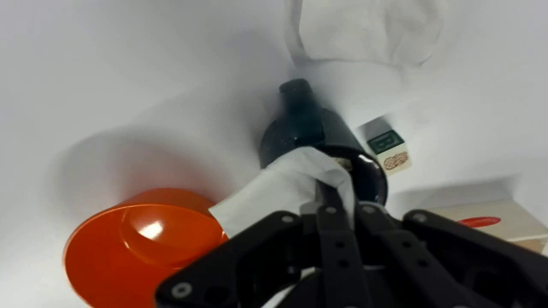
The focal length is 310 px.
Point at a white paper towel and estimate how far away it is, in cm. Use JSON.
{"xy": [383, 31], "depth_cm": 27.8}
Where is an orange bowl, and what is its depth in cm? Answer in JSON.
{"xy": [147, 236], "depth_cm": 37.2}
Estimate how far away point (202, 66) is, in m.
0.282
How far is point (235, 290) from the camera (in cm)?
8.7
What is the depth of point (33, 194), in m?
0.338
